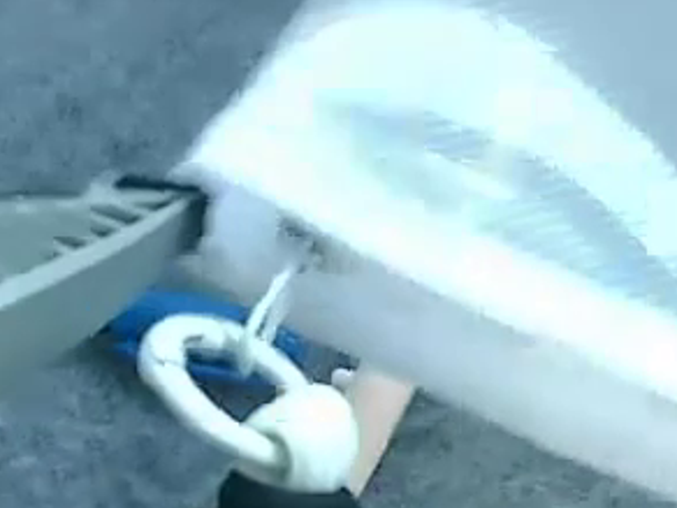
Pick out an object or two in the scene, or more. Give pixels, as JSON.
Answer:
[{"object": "white ring", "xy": [200, 369]}]

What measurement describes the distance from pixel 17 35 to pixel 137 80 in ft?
0.11

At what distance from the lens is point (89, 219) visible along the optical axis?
12.5 centimetres

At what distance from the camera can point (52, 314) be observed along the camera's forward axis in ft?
0.37

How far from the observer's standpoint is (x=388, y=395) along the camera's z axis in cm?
21.1

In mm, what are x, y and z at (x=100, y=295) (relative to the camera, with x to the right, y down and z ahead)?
(-27, 5, 121)

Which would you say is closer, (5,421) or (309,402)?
(309,402)

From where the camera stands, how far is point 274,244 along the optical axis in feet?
0.52

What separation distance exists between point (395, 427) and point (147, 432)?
2.03 inches

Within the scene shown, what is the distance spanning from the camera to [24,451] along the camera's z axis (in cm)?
21.5

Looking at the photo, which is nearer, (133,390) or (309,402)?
(309,402)

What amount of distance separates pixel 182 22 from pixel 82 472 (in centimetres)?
10.7

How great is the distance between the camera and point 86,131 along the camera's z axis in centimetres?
24.1

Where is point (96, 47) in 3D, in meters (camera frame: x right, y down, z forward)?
(-0.056, -0.048, 0.249)

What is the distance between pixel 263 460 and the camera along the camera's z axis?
0.12 meters

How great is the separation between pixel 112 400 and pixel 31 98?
7.6 cm

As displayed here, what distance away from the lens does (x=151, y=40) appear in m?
0.25
